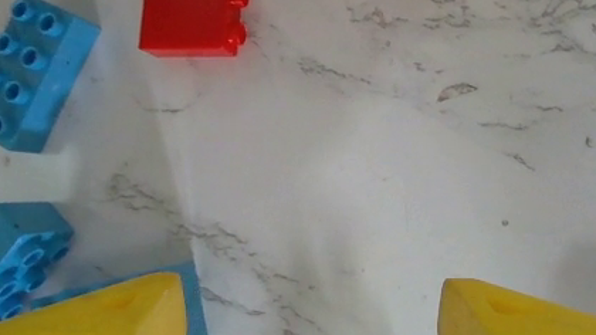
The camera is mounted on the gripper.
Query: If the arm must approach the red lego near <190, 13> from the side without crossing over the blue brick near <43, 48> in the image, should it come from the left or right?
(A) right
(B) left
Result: A
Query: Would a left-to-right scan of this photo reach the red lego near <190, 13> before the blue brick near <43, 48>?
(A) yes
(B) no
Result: B
